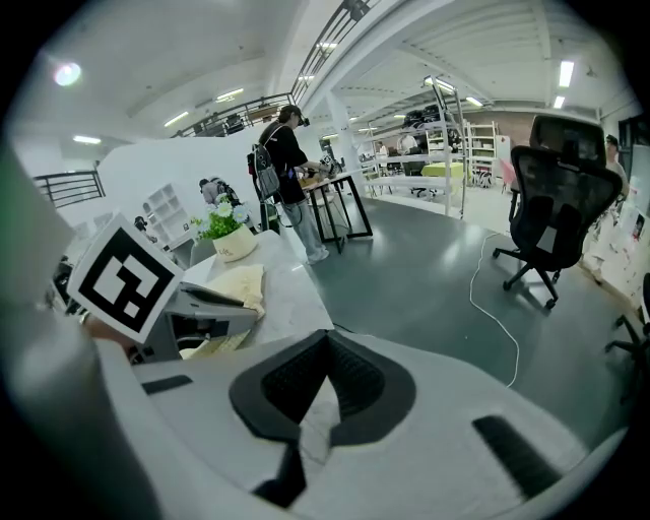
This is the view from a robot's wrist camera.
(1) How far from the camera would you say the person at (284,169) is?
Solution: Roughly 105.1 centimeters.
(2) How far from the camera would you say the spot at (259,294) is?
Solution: Roughly 23.2 centimeters.
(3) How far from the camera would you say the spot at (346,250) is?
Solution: Roughly 171.1 centimeters.
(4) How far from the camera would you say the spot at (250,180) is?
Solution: Roughly 311.5 centimeters.
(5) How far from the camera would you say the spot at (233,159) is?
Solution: Roughly 280.7 centimeters.
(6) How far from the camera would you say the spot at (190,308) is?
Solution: Roughly 11.6 centimeters.
